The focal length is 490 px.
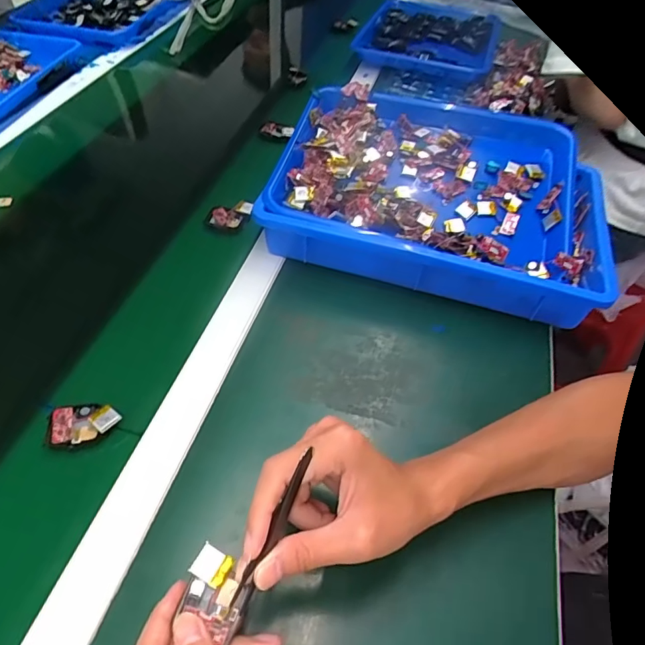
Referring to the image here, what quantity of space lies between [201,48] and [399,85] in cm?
53.4

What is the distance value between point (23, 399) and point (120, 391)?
838 millimetres

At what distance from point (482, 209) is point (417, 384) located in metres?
0.234

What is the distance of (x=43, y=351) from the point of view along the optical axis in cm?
129.2

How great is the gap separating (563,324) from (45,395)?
1.286 metres

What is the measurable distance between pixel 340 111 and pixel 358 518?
1.637 ft

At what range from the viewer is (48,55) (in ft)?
2.749

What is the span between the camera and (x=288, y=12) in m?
1.589

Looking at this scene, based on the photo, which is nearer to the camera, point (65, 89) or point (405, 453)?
point (405, 453)

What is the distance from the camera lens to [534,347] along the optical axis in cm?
49.5

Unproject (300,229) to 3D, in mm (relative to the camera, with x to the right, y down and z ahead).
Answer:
(-22, -96, 506)

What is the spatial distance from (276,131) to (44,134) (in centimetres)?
75.1

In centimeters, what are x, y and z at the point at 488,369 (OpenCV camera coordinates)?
(16.2, 4.6, 47.7)

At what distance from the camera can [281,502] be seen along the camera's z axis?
285 millimetres

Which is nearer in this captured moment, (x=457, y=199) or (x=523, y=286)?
(x=523, y=286)

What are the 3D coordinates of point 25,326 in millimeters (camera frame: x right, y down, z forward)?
(-768, 10, 1266)

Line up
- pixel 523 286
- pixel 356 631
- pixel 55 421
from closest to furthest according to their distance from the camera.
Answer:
pixel 356 631
pixel 55 421
pixel 523 286

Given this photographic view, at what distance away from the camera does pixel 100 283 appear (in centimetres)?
136.1

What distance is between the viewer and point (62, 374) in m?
1.330

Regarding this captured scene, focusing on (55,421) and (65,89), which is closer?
(55,421)

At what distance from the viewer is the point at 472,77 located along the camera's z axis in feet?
2.779

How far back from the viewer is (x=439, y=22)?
994mm

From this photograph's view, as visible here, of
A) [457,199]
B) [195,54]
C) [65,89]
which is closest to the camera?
[457,199]
